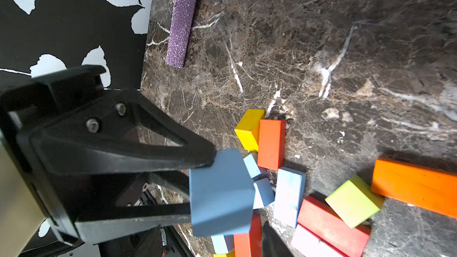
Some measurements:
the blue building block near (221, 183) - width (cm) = 2.9
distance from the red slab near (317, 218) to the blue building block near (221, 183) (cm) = 17.4
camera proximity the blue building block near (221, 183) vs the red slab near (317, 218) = blue building block
